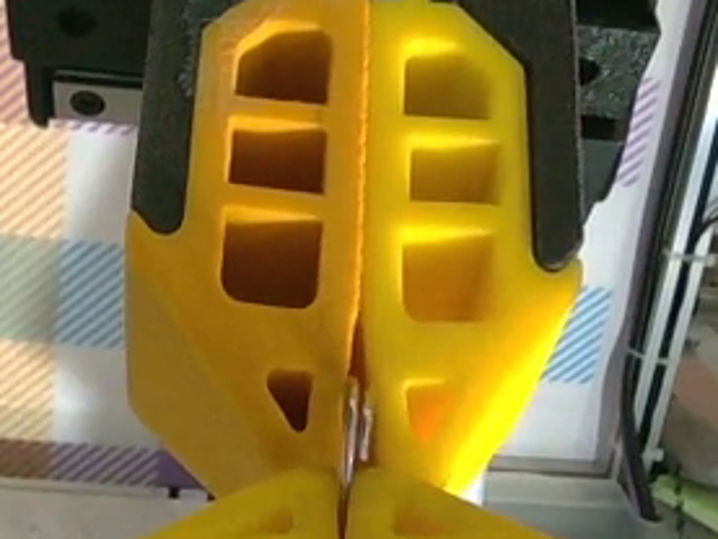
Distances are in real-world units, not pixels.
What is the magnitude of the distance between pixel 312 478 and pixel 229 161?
39 mm

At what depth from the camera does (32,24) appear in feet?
0.49

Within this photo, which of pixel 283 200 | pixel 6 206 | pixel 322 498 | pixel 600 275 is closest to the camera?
pixel 322 498

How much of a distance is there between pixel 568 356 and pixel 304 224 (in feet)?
2.55

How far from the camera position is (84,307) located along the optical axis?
79.9 cm

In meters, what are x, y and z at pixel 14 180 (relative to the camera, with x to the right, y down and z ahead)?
(-0.258, -0.067, 0.752)

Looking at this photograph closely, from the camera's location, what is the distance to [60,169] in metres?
0.75

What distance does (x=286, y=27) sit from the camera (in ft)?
0.38

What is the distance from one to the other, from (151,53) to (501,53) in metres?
0.04

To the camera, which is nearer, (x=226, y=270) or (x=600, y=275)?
(x=226, y=270)

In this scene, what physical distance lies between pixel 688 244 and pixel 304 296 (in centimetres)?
73.6

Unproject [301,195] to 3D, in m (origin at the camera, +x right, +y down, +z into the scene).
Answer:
(-0.006, -0.008, 0.110)

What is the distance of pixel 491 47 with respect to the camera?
0.395 feet

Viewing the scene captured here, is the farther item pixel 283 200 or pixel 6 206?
pixel 6 206

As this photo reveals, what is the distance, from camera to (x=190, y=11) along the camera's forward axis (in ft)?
0.38

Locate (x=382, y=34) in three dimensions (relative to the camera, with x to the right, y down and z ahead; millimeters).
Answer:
(3, -28, 118)

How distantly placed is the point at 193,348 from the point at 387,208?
0.03m

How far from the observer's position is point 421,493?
0.09 meters

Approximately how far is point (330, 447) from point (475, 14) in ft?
0.18

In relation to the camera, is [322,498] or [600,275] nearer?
[322,498]

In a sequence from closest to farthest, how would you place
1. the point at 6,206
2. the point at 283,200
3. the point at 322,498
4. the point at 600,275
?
the point at 322,498
the point at 283,200
the point at 6,206
the point at 600,275

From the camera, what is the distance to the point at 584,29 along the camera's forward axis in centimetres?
15.6

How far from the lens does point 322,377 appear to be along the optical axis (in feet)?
0.34
